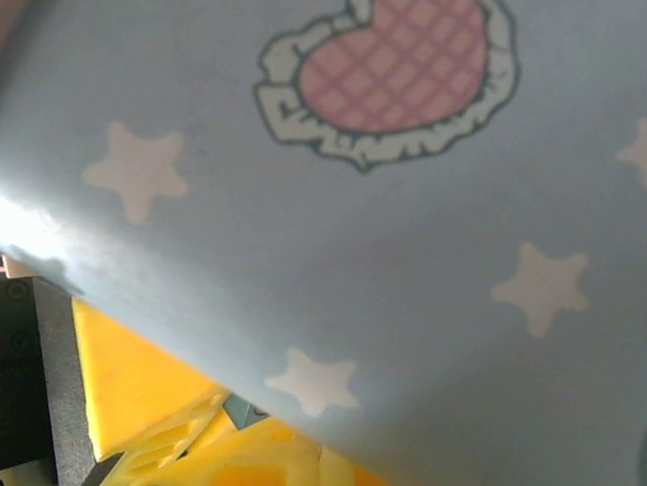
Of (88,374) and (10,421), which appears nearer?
(88,374)

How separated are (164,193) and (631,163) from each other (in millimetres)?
46

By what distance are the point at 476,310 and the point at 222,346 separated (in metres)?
0.027

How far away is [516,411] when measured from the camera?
5.0 cm

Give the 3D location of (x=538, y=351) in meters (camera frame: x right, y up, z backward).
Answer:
(0.021, -0.011, -0.050)

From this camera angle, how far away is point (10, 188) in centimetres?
5.4

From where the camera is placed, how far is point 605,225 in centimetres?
4.9

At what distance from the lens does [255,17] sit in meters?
0.052

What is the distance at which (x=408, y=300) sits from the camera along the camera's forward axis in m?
0.051

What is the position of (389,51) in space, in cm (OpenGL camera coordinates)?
(0.7, 1.9, -5.1)

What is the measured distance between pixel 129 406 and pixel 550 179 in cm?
8.9

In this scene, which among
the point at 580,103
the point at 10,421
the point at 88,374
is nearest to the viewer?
the point at 580,103

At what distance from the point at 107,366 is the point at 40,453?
0.068 metres

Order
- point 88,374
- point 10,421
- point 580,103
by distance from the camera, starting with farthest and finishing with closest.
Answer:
1. point 10,421
2. point 88,374
3. point 580,103

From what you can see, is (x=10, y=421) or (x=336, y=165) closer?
(x=336, y=165)

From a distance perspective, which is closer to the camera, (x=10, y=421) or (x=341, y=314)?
(x=341, y=314)

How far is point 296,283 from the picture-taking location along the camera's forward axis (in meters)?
0.052

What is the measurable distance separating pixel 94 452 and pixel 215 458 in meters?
0.050

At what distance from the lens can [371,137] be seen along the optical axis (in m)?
0.052

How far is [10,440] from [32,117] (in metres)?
0.126

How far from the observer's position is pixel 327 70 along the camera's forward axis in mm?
52

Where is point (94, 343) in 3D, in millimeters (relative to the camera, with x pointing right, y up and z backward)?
(-47, -21, -102)

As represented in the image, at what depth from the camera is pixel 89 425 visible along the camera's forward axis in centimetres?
10.5
